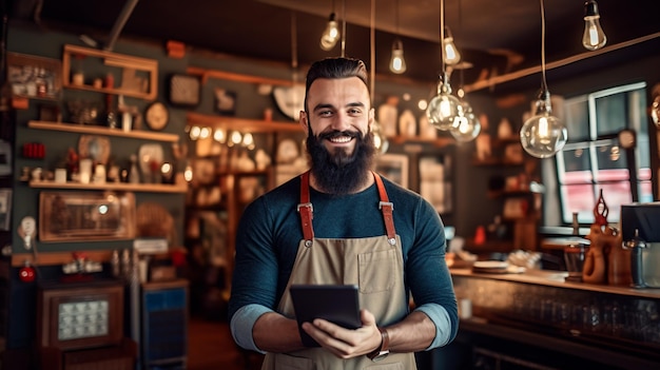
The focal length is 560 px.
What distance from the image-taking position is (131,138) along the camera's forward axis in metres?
5.30

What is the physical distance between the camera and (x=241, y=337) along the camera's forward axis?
162 centimetres

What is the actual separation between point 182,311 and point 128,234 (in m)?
0.87

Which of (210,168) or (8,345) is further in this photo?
(210,168)

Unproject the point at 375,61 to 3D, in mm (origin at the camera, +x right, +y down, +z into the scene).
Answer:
(516, -1389, 6355)

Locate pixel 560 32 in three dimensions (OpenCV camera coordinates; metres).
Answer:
(2.14, -1.42, 5.24)

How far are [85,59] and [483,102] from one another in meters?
5.28

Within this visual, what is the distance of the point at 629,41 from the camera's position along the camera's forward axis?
15.3 ft

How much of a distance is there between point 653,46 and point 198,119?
453cm

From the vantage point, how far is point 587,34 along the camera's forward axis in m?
3.11

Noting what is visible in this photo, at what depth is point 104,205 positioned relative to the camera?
509 centimetres

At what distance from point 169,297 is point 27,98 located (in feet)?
6.84

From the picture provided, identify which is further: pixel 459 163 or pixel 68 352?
pixel 459 163

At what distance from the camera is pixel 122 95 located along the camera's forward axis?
5.24 meters

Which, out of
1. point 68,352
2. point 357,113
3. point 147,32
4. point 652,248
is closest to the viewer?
point 357,113

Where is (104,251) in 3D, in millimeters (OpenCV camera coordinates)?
(-2022, 597, 5070)

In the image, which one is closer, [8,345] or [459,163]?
[8,345]

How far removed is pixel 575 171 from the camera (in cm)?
729

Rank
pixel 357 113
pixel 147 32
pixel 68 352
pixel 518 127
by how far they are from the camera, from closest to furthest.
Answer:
pixel 357 113 < pixel 68 352 < pixel 147 32 < pixel 518 127

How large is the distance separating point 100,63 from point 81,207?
4.39 feet

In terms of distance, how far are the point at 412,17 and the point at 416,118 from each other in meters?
2.74

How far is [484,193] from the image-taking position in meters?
8.00

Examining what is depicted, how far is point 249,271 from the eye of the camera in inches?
66.3
